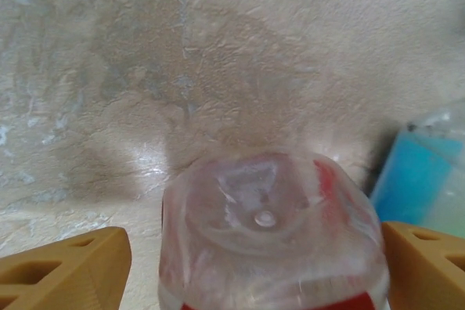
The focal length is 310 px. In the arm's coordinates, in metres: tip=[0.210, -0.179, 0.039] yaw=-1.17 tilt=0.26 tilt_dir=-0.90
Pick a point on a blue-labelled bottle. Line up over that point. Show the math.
Blue-labelled bottle: pixel (415, 175)
Where the gripper would land: (233, 193)
Offset right in the picture ≈ 0.079 m
Offset up in the picture ≈ -0.002 m
Picture right, in the arm's axes = (cos(yaw), sin(yaw)) = (cos(-1.17), sin(-1.17)) = (0.390, -0.921)
Picture up, in the arm's axes = (-sin(yaw), cos(yaw)) = (0.921, 0.390)
Move = offset right · picture right + offset up · picture up = 0.079 · (0.390, -0.921) + (-0.002) · (0.921, 0.390) = (0.029, -0.074) m
Goal = tip + move = (0.210, -0.179) + (0.029, -0.074) = (0.239, -0.253) m
Distance to move = √(0.029² + (-0.074)²) = 0.079 m
Lined up before moving (within 0.02 m)? 0.079 ≥ 0.02, so no
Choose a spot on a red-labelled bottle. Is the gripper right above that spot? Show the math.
Red-labelled bottle: pixel (270, 230)
Where the gripper would land: (233, 193)
Offset right in the picture ≈ 0.001 m
Offset up in the picture ≈ 0.015 m, ignoring height (the point only appears below the landing spot because of the viewpoint)
Picture right, in the arm's axes = (cos(yaw), sin(yaw)) = (cos(-1.17), sin(-1.17)) = (0.390, -0.921)
Picture up, in the arm's axes = (-sin(yaw), cos(yaw)) = (0.921, 0.390)
Move = offset right · picture right + offset up · picture up = 0.001 · (0.390, -0.921) + 0.015 · (0.921, 0.390) = (0.014, 0.005) m
Goal = tip + move = (0.210, -0.179) + (0.014, 0.005) = (0.224, -0.174) m
Distance to move = √(0.014² + 0.005²) = 0.015 m
Lined up (within 0.02 m)? 0.015 < 0.02, so yes
